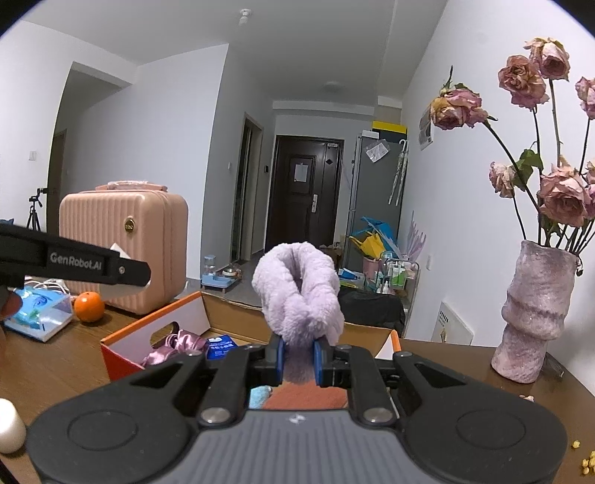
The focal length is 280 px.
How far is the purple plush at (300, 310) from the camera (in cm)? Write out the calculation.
Physical span ≈ 3.6 cm
Edges: (267, 322), (337, 298)
Span in the image = √((337 - 267)² + (322 - 298)²) = 74 px
Depth = focal length × physical span / span in the image = 280 × 3.6 / 74 = 13.6 cm
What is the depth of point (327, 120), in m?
4.27
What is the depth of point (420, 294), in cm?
176.5
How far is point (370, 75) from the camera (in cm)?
276.1
